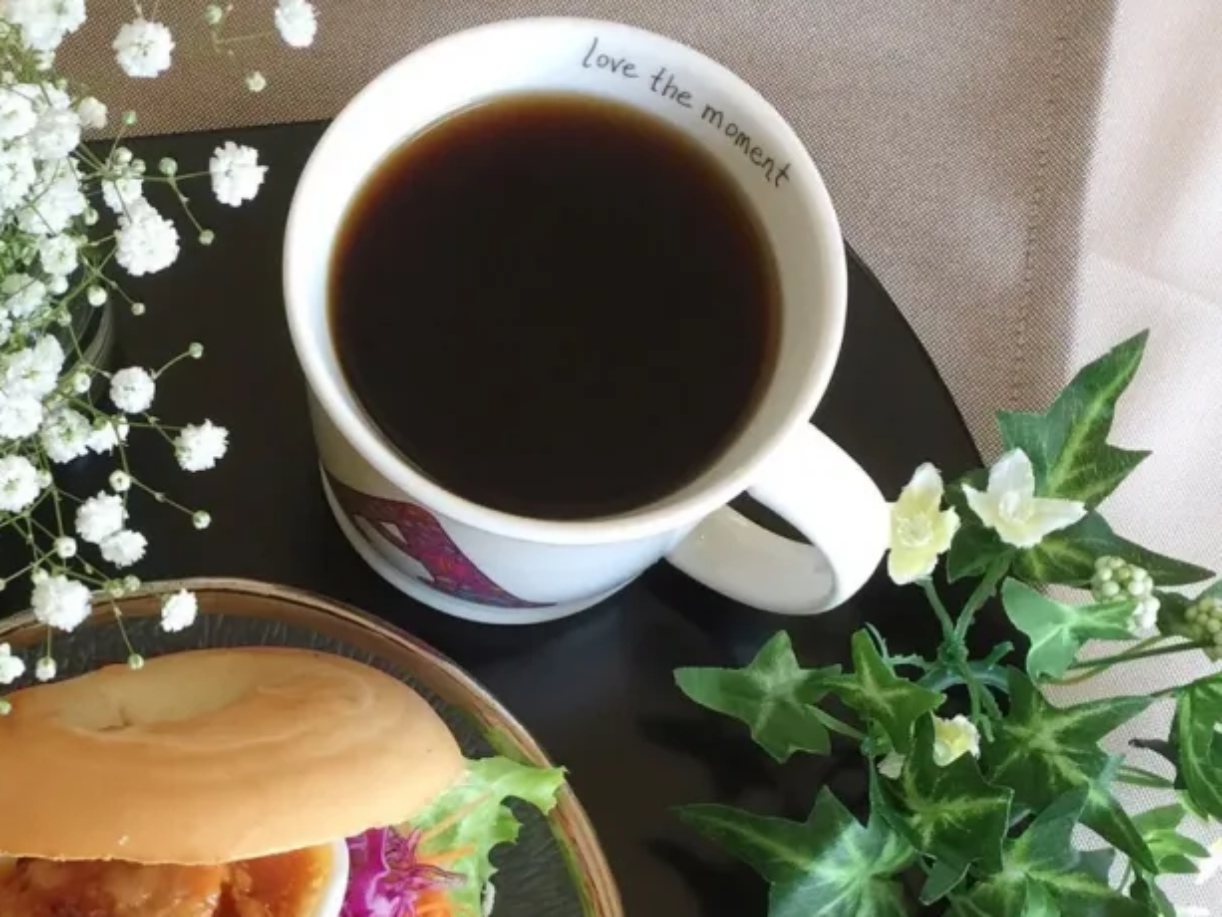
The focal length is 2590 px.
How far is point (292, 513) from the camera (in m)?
0.527
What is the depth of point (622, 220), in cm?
46.7
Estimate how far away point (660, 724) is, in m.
0.518
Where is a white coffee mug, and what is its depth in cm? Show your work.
Pixel: (656, 531)
Endpoints: (435, 46), (770, 609)
Size in pixels = √((770 − 435)² + (609 − 46)²) = 655 px
True size ≈ 11.5 cm
Distance = focal length × true size ÷ size in pixels = 2590 × 11.5 ÷ 655 = 45.5 cm
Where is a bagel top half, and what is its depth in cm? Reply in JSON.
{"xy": [194, 760], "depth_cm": 44.0}
